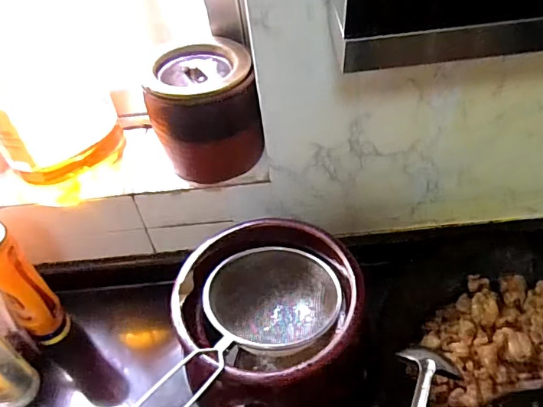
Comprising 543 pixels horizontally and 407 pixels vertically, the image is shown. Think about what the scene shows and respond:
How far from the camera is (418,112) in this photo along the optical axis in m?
0.593

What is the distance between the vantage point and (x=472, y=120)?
60.3 centimetres

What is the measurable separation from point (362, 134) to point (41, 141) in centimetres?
38.7

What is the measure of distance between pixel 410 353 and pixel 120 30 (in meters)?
0.540

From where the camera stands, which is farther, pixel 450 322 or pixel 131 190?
pixel 131 190

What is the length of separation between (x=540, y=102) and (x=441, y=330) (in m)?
0.292

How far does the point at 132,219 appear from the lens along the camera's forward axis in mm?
705

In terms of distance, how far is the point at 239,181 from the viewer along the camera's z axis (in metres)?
0.670

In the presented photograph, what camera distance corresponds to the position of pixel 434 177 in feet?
2.203

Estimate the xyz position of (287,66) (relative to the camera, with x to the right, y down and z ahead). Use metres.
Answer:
(0.018, -0.149, 0.542)

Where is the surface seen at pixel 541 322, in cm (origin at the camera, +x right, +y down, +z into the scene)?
(30.8, 13.5, 56.5)

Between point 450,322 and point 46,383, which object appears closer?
point 450,322

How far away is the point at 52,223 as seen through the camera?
69.2 centimetres

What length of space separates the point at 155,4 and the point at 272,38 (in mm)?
256

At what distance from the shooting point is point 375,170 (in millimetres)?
660

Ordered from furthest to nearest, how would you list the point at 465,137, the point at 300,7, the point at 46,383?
1. the point at 46,383
2. the point at 465,137
3. the point at 300,7

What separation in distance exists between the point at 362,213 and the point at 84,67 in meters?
0.424

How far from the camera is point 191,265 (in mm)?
521

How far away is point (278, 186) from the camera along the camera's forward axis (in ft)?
2.198

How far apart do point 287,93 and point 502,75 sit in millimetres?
243

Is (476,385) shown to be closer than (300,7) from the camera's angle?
No

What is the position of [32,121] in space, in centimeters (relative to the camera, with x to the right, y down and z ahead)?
(-28.3, -9.7, 58.7)

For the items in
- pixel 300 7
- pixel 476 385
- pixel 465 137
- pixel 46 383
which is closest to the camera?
pixel 300 7
